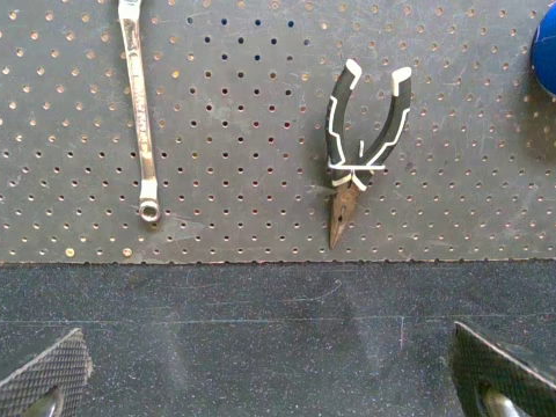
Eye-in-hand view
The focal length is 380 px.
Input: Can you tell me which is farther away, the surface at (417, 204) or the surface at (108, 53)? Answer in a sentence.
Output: The surface at (417, 204) is the farther one.
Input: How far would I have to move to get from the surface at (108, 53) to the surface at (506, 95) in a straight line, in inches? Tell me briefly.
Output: 13.0 in or so.
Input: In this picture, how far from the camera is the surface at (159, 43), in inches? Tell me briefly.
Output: Estimated at 11.2 in.
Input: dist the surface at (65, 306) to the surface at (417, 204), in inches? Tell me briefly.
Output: Roughly 12.6 in in a straight line.
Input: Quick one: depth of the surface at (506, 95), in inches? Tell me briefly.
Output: Maybe 12.8 in.
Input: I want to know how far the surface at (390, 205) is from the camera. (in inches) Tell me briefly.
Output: Estimated at 13.9 in.
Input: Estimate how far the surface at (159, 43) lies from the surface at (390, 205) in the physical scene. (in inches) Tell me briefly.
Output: Around 9.5 in.
